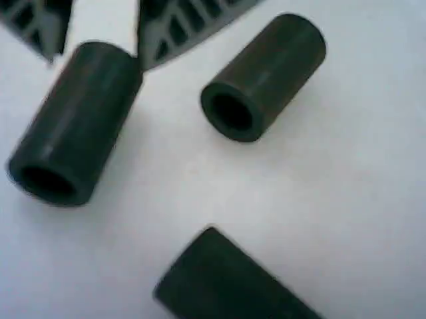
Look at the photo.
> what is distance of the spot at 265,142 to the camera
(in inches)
6.9 in
